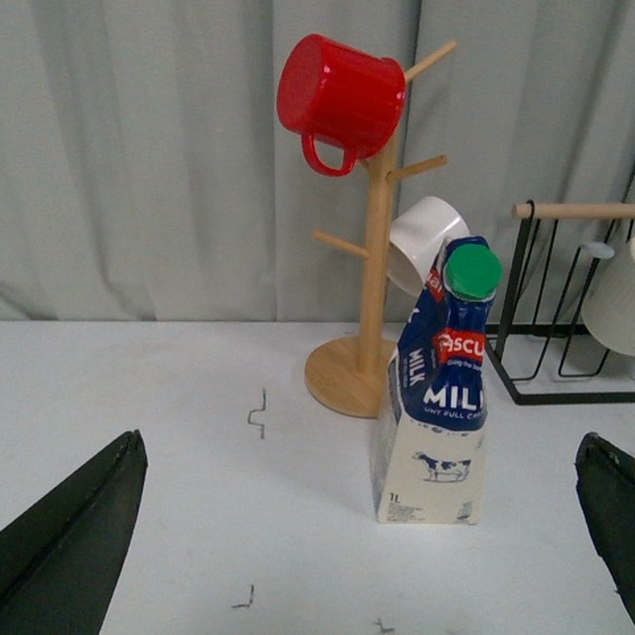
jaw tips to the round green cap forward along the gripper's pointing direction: 7.6 inches
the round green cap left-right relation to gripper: right
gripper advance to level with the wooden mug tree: 14.4 inches
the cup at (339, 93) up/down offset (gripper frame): up: 1.1 inches
